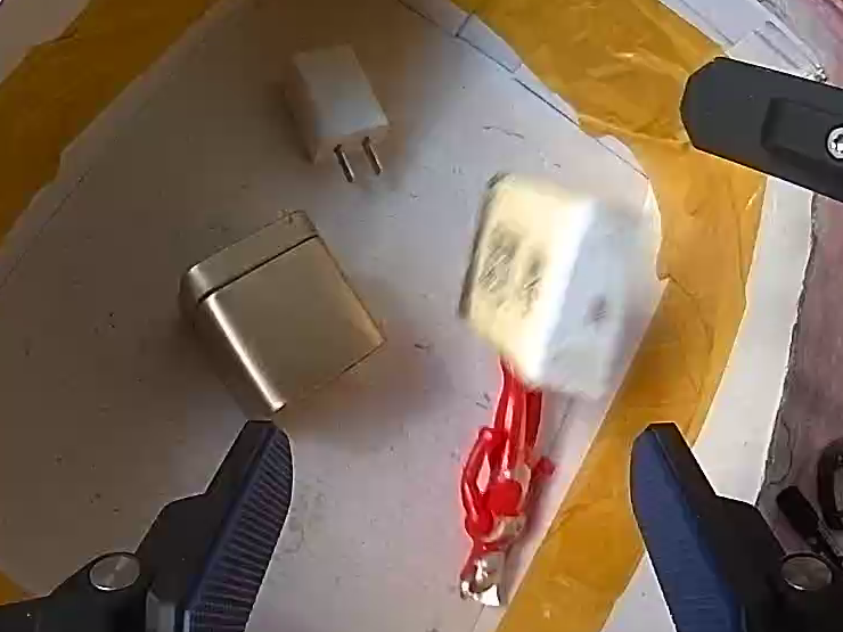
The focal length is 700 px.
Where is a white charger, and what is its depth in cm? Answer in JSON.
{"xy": [336, 109], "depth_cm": 27.3}
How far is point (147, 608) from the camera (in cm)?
7.0
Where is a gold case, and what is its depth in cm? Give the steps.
Position in the image: (285, 310)
Endpoints: (234, 243), (322, 389)
Span in pixels = √((322 - 234)² + (389 - 243)²) = 170 px
Physical span ≈ 5.3 cm
Distance from the camera = focal length × physical span / span in pixels = 700 × 5.3 / 170 = 21.8 cm
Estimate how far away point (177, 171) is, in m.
0.257
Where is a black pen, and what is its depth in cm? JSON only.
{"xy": [815, 524], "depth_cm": 31.8}
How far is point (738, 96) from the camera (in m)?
0.123
